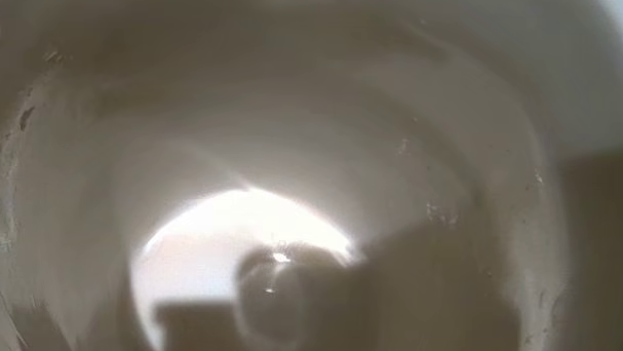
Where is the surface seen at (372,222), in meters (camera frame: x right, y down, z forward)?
(0.011, 0.009, 0.124)

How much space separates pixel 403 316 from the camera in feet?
0.41

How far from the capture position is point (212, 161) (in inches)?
4.75

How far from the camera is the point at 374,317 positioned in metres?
0.13

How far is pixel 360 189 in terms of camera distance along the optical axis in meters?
0.12

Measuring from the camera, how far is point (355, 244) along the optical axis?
131 millimetres

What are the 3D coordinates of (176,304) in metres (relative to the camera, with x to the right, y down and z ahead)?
(-0.027, 0.026, 0.127)

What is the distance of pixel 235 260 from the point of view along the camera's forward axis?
0.13 metres

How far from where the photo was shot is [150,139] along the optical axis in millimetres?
107

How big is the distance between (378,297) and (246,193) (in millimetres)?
33

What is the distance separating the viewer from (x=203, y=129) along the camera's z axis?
111 millimetres

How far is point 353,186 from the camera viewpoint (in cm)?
12.0

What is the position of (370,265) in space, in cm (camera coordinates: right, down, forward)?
(1.1, 1.8, 13.0)
